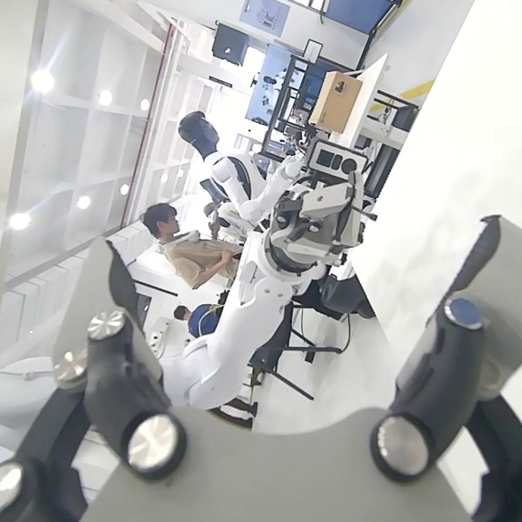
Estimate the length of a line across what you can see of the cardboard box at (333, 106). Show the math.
Physical size: about 33.1 cm
Edges: (325, 129), (346, 74)
Size in the image = sqrt((346 - 325)^2 + (129 - 74)^2) = 59 px
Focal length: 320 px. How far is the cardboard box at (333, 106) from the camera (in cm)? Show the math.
Depth = focal length * physical size / size in the image = 320 * 33.1 / 59 = 179.5 cm
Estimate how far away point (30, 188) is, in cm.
374.7
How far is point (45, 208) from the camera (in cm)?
404.6
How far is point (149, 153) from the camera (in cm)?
521.2
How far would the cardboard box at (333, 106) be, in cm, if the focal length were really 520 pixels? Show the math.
Depth = focal length * physical size / size in the image = 520 * 33.1 / 59 = 291.7 cm
